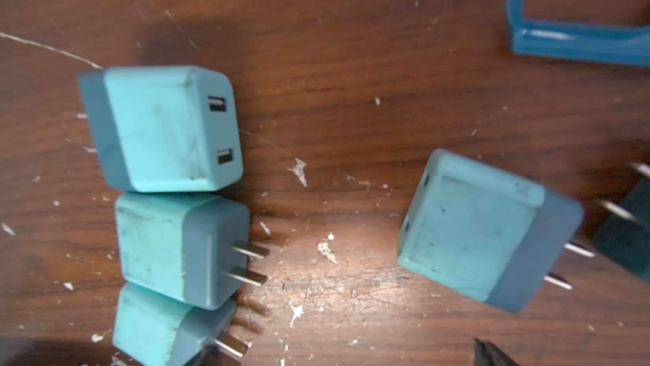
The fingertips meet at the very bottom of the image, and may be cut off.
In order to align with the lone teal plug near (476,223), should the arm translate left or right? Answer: The answer is right.
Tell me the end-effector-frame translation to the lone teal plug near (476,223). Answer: The gripper should go 4.5 cm to the right, 4.6 cm up and 1.3 cm forward.
